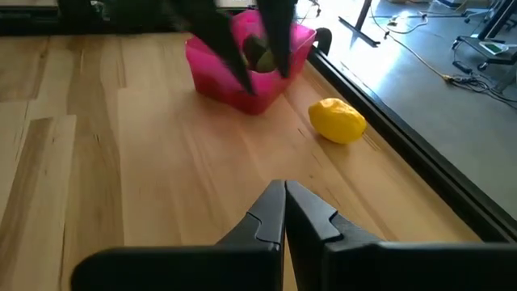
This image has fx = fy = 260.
(1) If the image were mistakenly rotated a full 360 degrees, which side of centre would the lemon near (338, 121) land on, left or right?
Solution: right
(2) Is the lemon less or more of a hazard to an arm working on the right side of the view than to one on the left?
Solution: more
